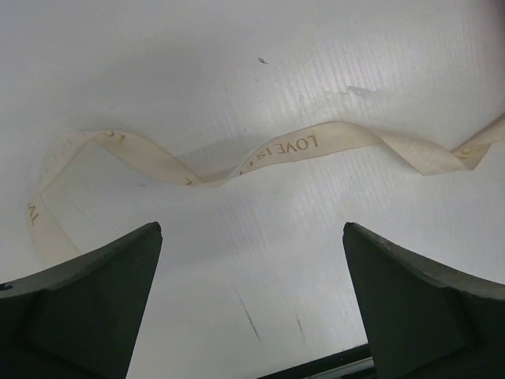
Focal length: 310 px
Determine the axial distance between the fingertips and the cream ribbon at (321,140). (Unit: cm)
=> Approx. 10 cm.
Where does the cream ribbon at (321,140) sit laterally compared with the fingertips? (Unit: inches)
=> 2 in to the right, more or less.
